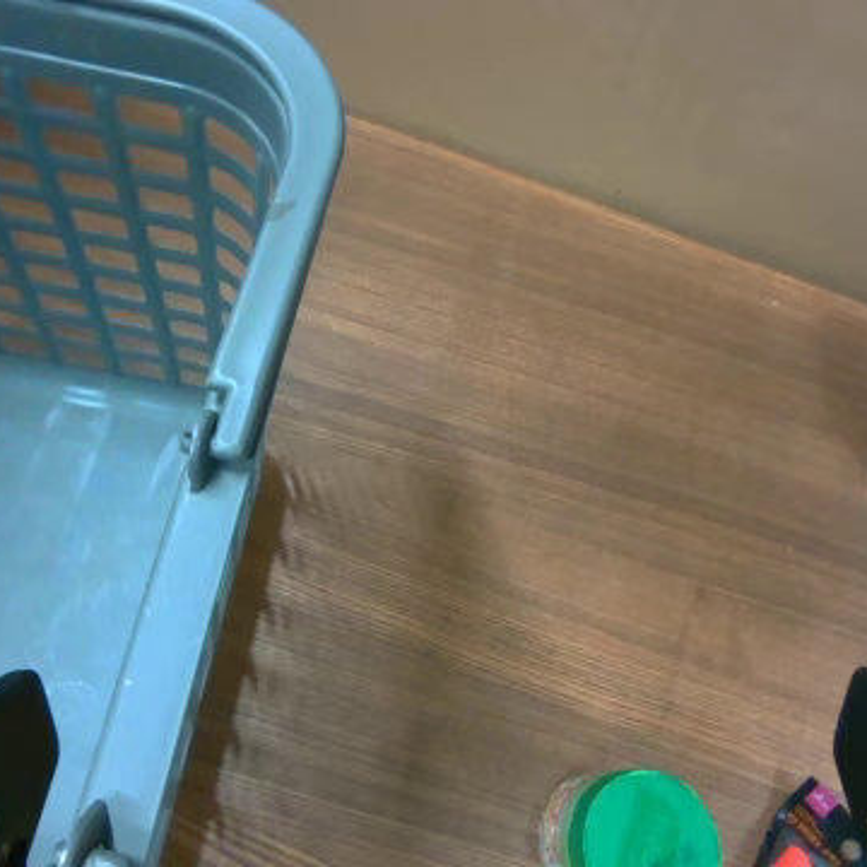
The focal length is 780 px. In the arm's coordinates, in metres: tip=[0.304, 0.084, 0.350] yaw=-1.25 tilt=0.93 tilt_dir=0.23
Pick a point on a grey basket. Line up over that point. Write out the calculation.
Grey basket: pixel (6, 181)
Going straight down, the gripper lands at: (358, 800)
Gap right in the picture: about -0.171 m
Gap up in the picture: about 0.234 m
Picture right, in the arm's axes = (cos(yaw), sin(yaw)) = (cos(-1.25), sin(-1.25)) = (0.315, -0.949)
Picture up, in the arm's axes = (-sin(yaw), cos(yaw)) = (0.949, 0.315)
Move = gap right * picture right + gap up * picture up = -0.171 * (0.315, -0.949) + 0.234 * (0.949, 0.315) = (0.168, 0.236) m
Target = tip + move = (0.304, 0.084) + (0.168, 0.236) = (0.472, 0.320) m
Length of the move = sqrt(0.168^2 + 0.236^2) = 0.290 m
Lined up already (within 0.02 m)? 0.290 >= 0.02, so no
